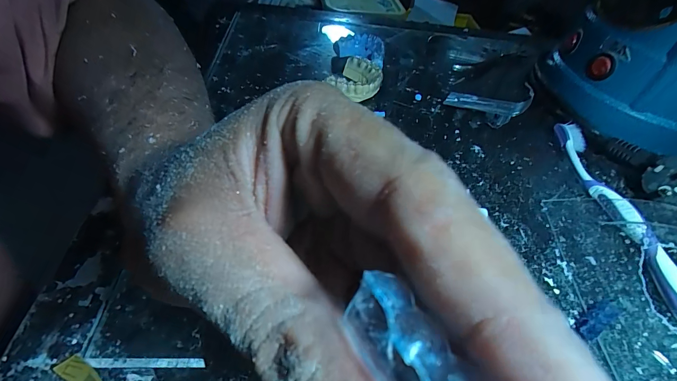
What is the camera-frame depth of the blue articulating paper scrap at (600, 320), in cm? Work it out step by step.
Edges: (579, 335), (613, 303)
Actual span parallel to the image plane ≈ 2.5 cm
Span in pixels = √((613 - 579)² + (335 - 303)²) = 47 px
Focal length ≈ 330 px
Distance = focal length · actual span / span in pixels = 330 · 2.5 / 47 = 17.6 cm
